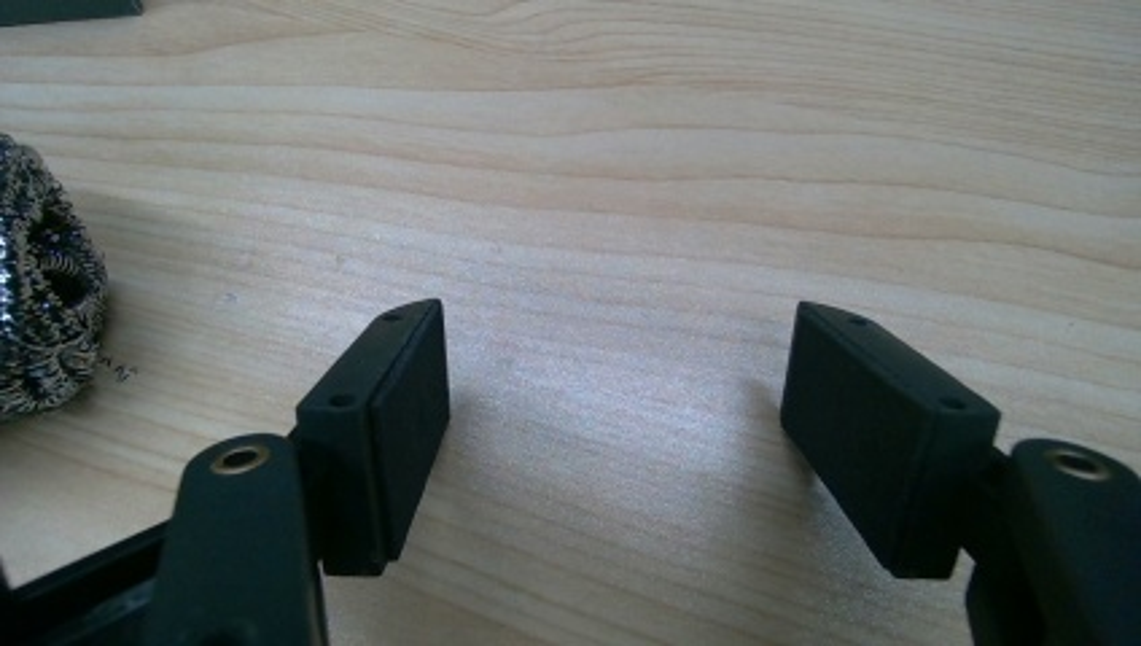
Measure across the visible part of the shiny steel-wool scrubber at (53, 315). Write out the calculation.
Real span ≈ 4.0 cm
Opposite edges: (53, 181), (53, 407)
Span in pixels = 407 − 181 = 226 px
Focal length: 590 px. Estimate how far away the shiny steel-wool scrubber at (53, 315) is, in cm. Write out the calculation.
Depth = focal length × real span ÷ span in pixels = 590 × 4.0 ÷ 226 = 10.4 cm
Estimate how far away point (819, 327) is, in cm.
8.3
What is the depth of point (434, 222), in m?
0.129
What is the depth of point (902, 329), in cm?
11.8
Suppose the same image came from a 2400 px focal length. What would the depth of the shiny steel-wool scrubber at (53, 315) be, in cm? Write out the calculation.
Depth = focal length × real span ÷ span in pixels = 2400 × 4.0 ÷ 226 = 42.5 cm
